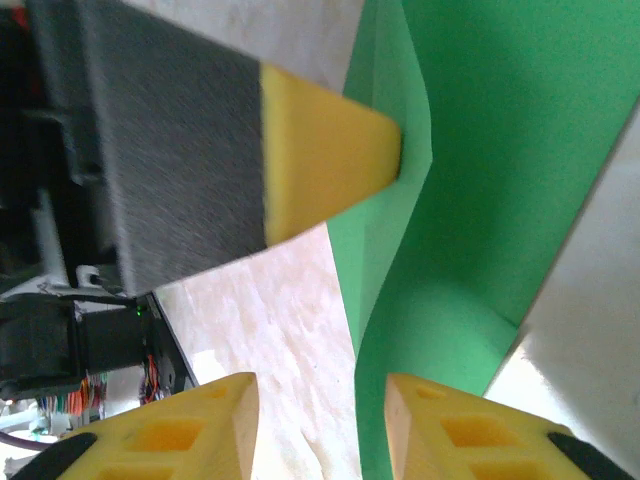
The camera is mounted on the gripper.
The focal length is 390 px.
Which one's nearer, the surface at column 617, row 140 or the surface at column 56, row 342? Tell me briefly. -> It's the surface at column 617, row 140.
Compared with the surface at column 290, row 58, is the surface at column 639, row 331 farther from the camera? Reply YES or NO. -> NO
Check whether the surface at column 514, row 289 lies at a greater depth than the surface at column 137, row 102. Reply YES or NO. -> YES
